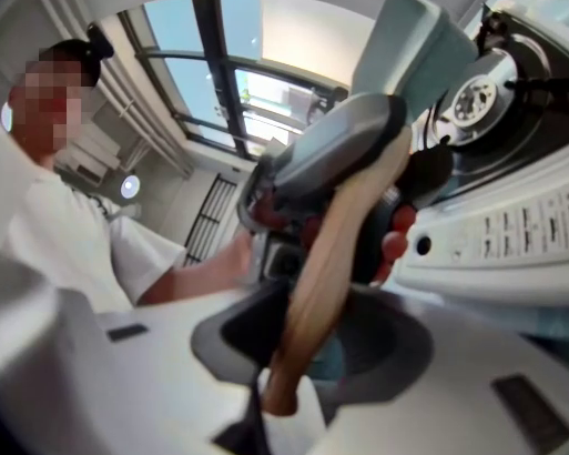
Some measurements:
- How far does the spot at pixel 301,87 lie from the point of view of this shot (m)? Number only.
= 1.53
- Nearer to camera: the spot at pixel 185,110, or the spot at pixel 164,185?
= spot at pixel 185,110
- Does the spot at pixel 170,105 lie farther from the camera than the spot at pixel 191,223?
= No.
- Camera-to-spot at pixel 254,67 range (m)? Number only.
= 1.45
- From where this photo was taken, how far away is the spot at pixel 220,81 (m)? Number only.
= 1.78
